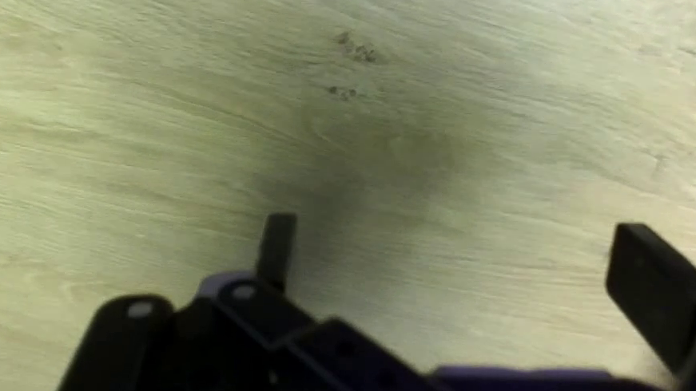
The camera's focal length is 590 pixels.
Q: I need the actual distance from the surface at (554, 17) to the surface at (27, 98), not the on-screen one.
A: 30.9 cm
Q: What depth would a depth sensor at the camera report for the surface at (27, 98)?
A: 34.8 cm
Q: What's the depth to the surface at (598, 389)?
A: 9.6 cm
Q: Guess how far the surface at (554, 17) is from the lens.
A: 31.9 cm
Q: Measure the straight-line distance from the surface at (65, 152) to the surface at (443, 308).
A: 26.1 cm
Q: How far apart, point to point, are the surface at (598, 389) and the surface at (260, 117)?
A: 27.9 cm
